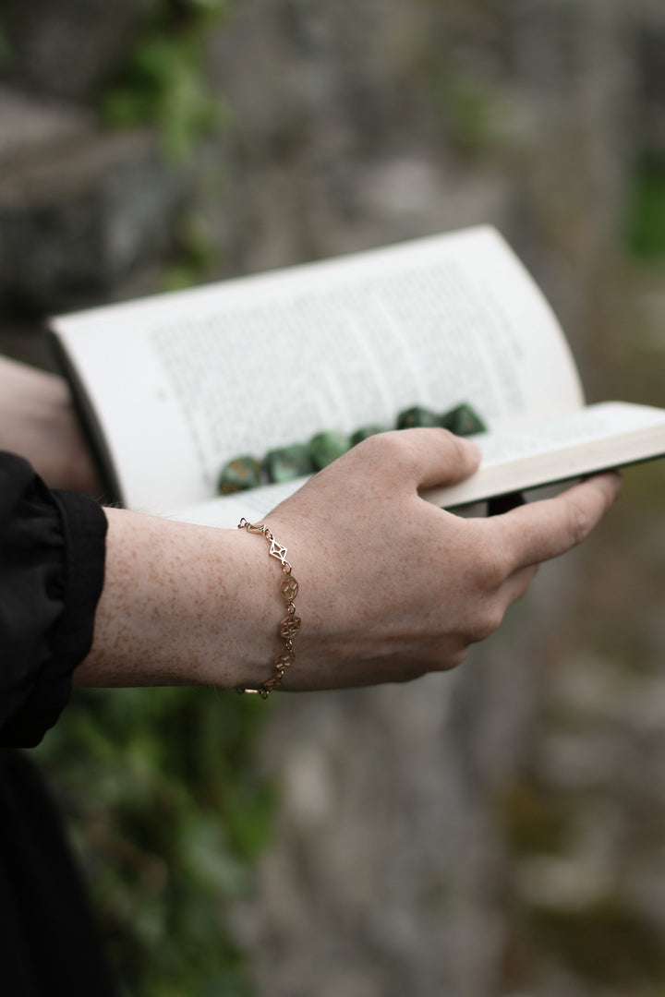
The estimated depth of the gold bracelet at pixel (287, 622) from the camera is 50.6 centimeters.
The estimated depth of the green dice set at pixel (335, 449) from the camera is 59.5 centimeters.
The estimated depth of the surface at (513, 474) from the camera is 55.9 centimeters.
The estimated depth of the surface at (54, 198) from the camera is 79.2 centimeters.
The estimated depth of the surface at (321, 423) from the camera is 60.4 centimeters.
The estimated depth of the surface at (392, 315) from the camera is 63.5 centimeters.
